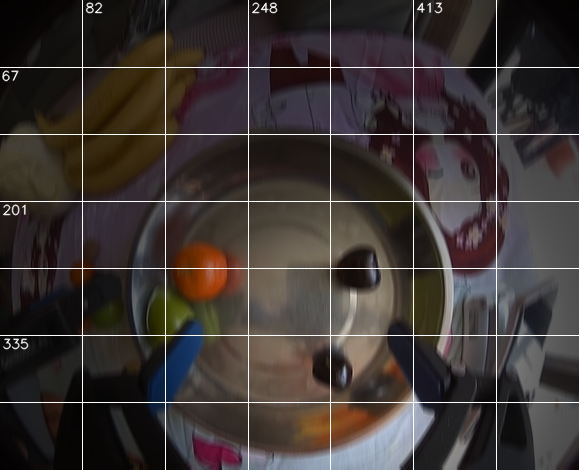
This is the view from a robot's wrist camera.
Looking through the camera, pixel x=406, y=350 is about 8.2cm away.
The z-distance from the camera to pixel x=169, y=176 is 17.6cm.
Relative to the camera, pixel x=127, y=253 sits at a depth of 17.4cm.
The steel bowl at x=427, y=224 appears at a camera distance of 12.1cm.
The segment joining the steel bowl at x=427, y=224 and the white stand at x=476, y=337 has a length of 11.7cm.
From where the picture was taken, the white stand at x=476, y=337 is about 13.3cm away.
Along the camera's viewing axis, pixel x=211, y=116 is 18.6cm out.
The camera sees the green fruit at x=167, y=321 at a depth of 13.1cm.
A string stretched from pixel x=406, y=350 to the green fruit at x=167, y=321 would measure 14.5cm.
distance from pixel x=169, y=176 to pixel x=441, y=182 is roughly 24.2cm
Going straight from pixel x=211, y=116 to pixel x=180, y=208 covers 11.1cm.
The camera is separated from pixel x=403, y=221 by 13.6cm.
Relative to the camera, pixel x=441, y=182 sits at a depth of 14.9cm.
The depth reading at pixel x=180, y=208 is 15.6cm.
